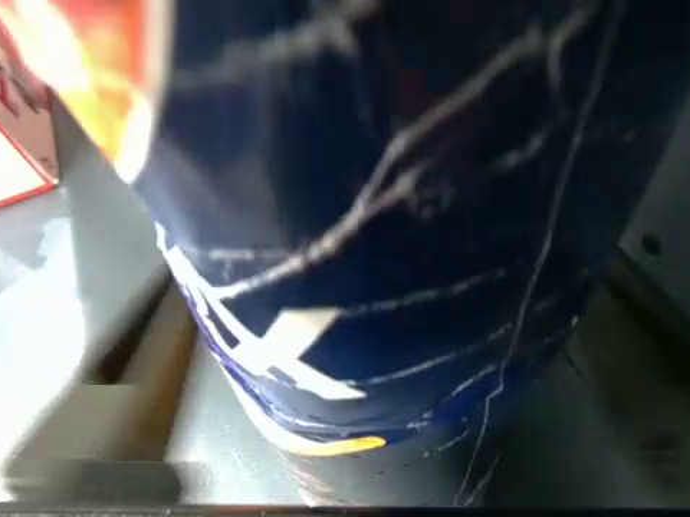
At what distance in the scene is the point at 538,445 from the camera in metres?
0.153

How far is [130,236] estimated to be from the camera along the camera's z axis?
0.745 feet

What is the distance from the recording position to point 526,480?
0.490ft

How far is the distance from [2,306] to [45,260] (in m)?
0.027

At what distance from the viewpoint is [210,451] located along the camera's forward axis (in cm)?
16.8

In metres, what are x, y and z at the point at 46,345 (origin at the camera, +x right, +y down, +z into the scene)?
(-0.126, 0.037, 0.201)

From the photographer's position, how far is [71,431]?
0.230ft

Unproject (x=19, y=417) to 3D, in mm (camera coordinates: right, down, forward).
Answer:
(-127, 62, 185)

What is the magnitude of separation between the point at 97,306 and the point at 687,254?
21.3 centimetres

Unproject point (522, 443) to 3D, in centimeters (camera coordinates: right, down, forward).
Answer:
(5.9, 6.1, 15.4)

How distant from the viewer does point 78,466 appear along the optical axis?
2.52 inches

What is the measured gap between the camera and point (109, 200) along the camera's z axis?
242 millimetres

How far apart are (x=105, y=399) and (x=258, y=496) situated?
10.0 centimetres

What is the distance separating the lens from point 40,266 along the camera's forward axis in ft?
0.738

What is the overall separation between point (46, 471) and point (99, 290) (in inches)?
6.46

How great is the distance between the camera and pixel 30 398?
0.188 meters
